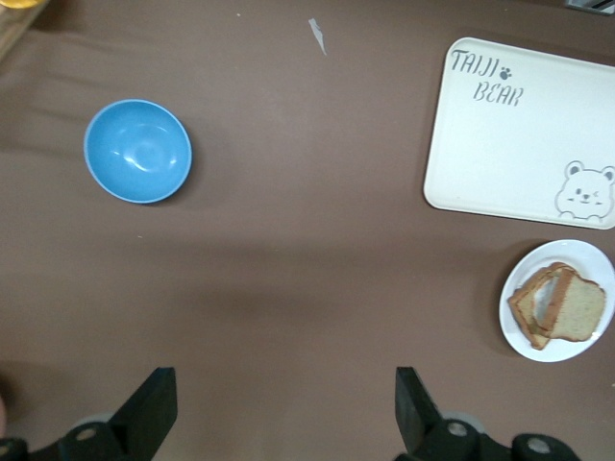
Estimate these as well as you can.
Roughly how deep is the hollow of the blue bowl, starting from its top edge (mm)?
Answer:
37
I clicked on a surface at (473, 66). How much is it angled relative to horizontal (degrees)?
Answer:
1
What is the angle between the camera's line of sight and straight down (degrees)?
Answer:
11
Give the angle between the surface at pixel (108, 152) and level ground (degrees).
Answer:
40
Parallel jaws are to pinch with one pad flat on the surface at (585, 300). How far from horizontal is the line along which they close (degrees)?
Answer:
76
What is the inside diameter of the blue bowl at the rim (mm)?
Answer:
126
